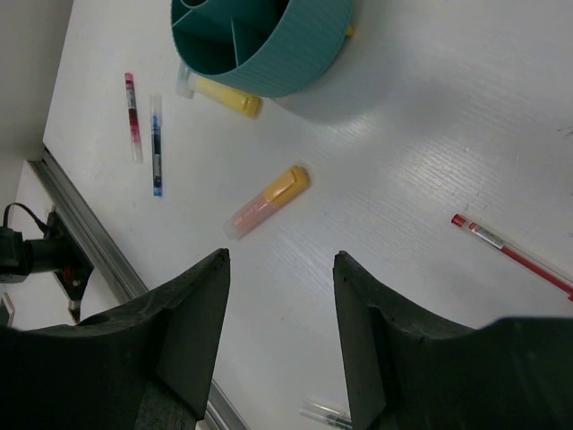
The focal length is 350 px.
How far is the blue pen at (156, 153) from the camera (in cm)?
50.0
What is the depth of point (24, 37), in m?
0.672
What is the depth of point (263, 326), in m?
0.375
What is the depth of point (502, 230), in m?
0.244
